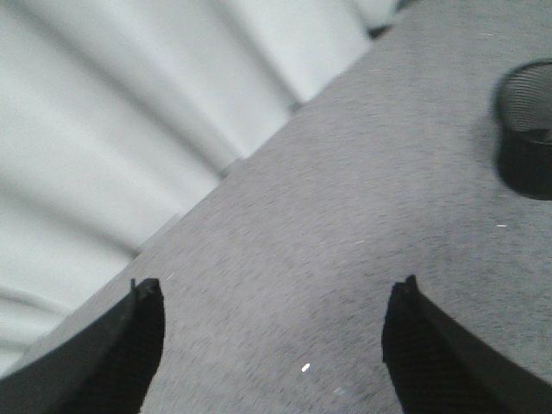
In camera coordinates, point x=84, y=367 has a depth of 71 millimeters.
Along the camera's viewing axis, point x=496, y=65 is 496 millimeters out.
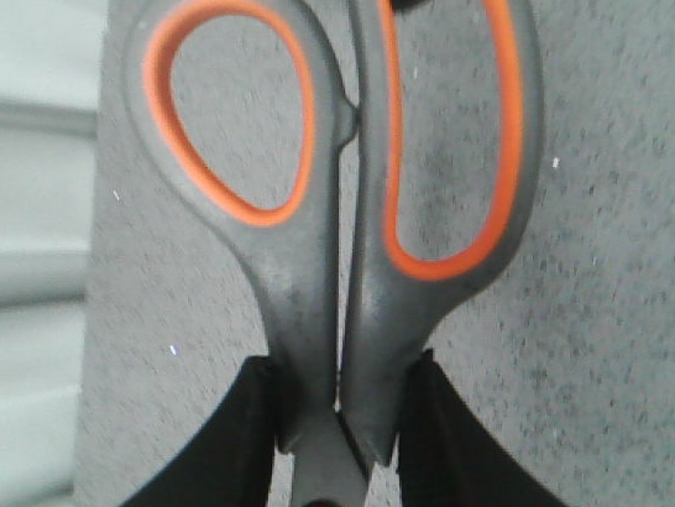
In camera coordinates, point x=249, y=438 has a depth of 84 millimeters.
Along the camera's viewing axis, point x=42, y=423 is 488 millimeters out.
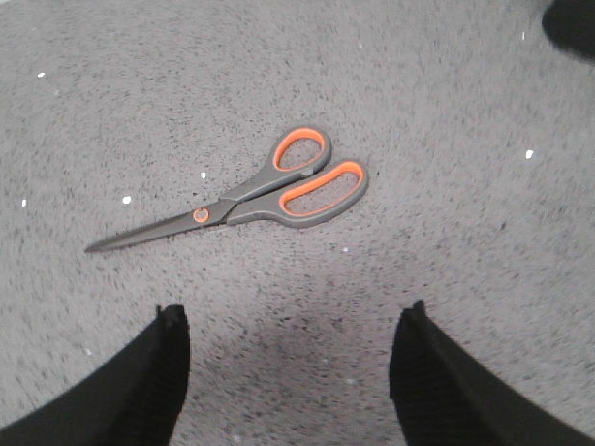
In camera coordinates, point x=530, y=124 has a depth of 359 millimeters.
Along the camera's viewing axis, point x=309, y=147 is 358 millimeters out.
